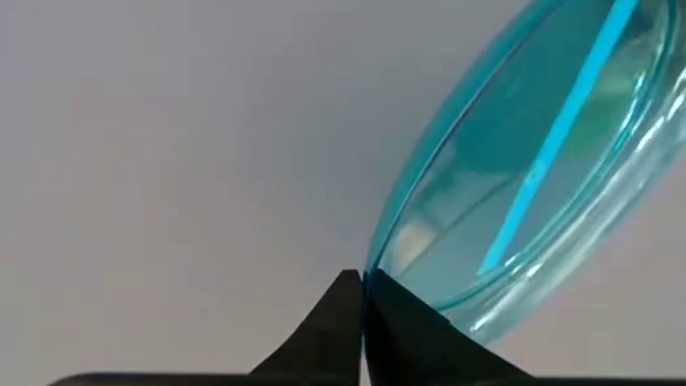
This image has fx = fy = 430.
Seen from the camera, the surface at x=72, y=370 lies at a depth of 19cm.
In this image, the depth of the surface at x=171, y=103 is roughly 18cm.
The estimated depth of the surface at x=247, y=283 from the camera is 21cm.
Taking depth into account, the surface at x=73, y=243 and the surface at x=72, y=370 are 6cm apart.
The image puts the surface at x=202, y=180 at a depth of 19cm.
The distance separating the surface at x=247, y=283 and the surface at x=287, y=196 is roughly 5cm.
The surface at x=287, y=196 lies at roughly 20cm from the camera.
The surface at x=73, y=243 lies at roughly 19cm from the camera.
